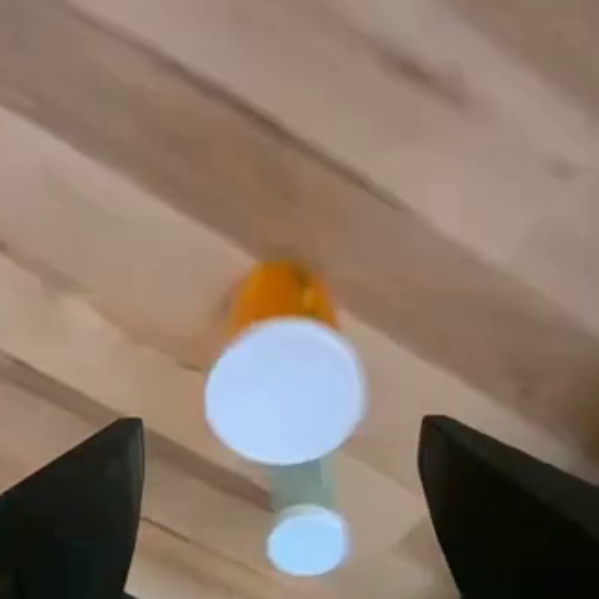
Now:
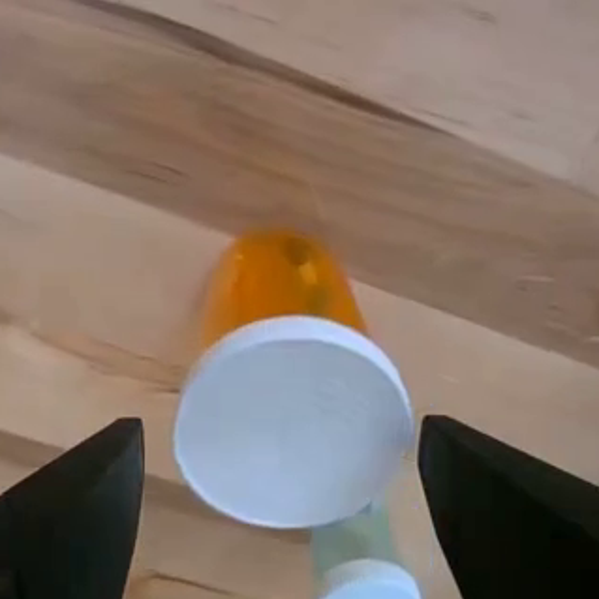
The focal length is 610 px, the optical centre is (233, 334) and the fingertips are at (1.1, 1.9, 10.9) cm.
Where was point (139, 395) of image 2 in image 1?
[160, 364]
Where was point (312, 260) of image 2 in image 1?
[314, 287]
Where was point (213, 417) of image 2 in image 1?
[237, 379]
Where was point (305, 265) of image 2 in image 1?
[308, 289]
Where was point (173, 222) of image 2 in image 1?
[217, 242]
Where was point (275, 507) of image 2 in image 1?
[262, 443]
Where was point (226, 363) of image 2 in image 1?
[252, 343]
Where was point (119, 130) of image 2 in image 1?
[195, 171]
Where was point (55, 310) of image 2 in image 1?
[114, 287]
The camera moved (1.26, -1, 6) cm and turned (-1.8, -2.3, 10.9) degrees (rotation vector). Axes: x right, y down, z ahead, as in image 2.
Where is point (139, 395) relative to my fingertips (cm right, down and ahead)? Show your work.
Same point in image 1: (160, 364)
Lens distortion: small
Without the rotation = (160, 364) rotated by (1.8, 2.3, -10.9) degrees = (190, 356)
Disparity in x = 190 - 139 = 51 px
Pixels from centre = 190 - 233 = -43 px
Depth = (focal length · move right - pixels from centre · move ahead) / disparity = (610 · 1.26 - (-43) · 6) / 51 = (768.6 - (-258)) / 51 = 1026.6 / 51 = 20.1 cm
Right of the camera = (x - centre x) · depth / focal length = (139 - 233) · 20.1 / 610 = -3.1 cm
Down from the camera = (y - centre y) · depth / focal length = (395 - 334) · 20.1 / 610 = 2.0 cm
From the fingertips = (right, down, depth) - fingertips = (-3.1, 2.0, 20.1) - (1.1, 1.9, 10.9) = (-4.2, 0.1, 9.2) cm
Between the fingers? no
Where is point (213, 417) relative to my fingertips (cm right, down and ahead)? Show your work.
Same point in image 1: (237, 379)
Lens distortion: small
Without the rotation = (237, 379) rotated by (1.8, 2.3, -10.9) degrees = (268, 356)
Disparity in y = 356 - 417 = -61 px
Pixels from centre = 356 - 334 = 22 px
Depth = (focal length · move down - pixels from centre · move ahead) / disparity = (610 · (-1) - 22 · 6) / (-61) = (-610 - 132) / (-61) = -742 / (-61) = 12.2 cm
Right of the camera = (x - centre x) · depth / focal length = (213 - 233) · 12.2 / 610 = -0.4 cm
Down from the camera = (y - centre y) · depth / focal length = (417 - 334) · 12.2 / 610 = 1.7 cm
From the fingertips = (right, down, depth) - fingertips = (-0.4, 1.7, 12.2) - (1.1, 1.9, 10.9) = (-1.5, -0.2, 1.3) cm
Between the fingers? maybe
